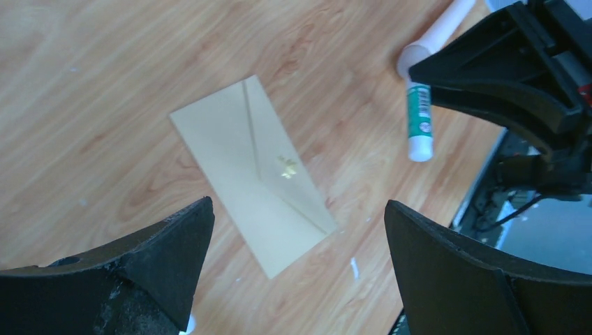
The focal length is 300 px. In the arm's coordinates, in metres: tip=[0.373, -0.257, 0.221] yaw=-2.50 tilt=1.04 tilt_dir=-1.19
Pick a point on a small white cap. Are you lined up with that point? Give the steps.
Small white cap: at (420, 142)
Going straight down, the gripper lands at: (223, 200)
Offset right in the picture ≈ 0.121 m
Offset up in the picture ≈ 0.048 m
Picture right, in the arm's axes = (cos(yaw), sin(yaw)) = (cos(-2.50), sin(-2.50)) = (-0.801, -0.598)
Picture up, in the arm's axes = (-sin(yaw), cos(yaw)) = (0.598, -0.801)
Move = offset right × picture right + offset up × picture up = 0.121 × (-0.801, -0.598) + 0.048 × (0.598, -0.801) = (-0.068, -0.111) m
Target = tip + move = (0.373, -0.257) + (-0.068, -0.111) = (0.305, -0.368) m
Distance to move = √((-0.068)² + (-0.111)²) = 0.130 m
Lined up (within 0.02 m)? 0.130 ≥ 0.02, so no
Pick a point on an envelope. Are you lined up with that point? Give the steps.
Envelope: at (229, 125)
Going straight down, the gripper lands at: (223, 200)
Offset right in the picture ≈ 0.003 m
Offset up in the picture ≈ 0.084 m
Picture right, in the arm's axes = (cos(yaw), sin(yaw)) = (cos(-2.50), sin(-2.50)) = (-0.801, -0.598)
Picture up, in the arm's axes = (-sin(yaw), cos(yaw)) = (0.598, -0.801)
Move = offset right × picture right + offset up × picture up = 0.003 × (-0.801, -0.598) + 0.084 × (0.598, -0.801) = (0.048, -0.069) m
Target = tip + move = (0.373, -0.257) + (0.048, -0.069) = (0.421, -0.326) m
Distance to move = √(0.048² + (-0.069)²) = 0.084 m
Lined up (within 0.02 m)? 0.084 ≥ 0.02, so no
